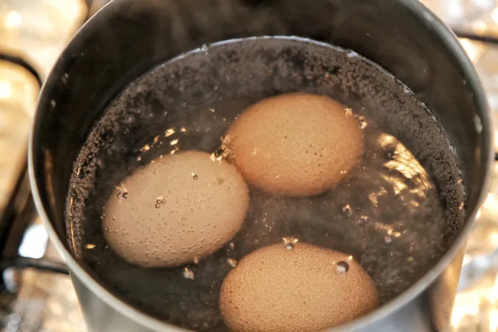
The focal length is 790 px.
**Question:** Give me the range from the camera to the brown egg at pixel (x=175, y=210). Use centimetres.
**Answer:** about 29.4 cm

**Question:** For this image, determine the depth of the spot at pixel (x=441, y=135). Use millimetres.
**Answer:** about 320 mm

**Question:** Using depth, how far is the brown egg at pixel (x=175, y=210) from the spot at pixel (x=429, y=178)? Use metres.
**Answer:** about 0.101 m

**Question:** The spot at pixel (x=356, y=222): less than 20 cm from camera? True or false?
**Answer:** false

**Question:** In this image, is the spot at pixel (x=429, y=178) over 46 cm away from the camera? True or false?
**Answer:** false

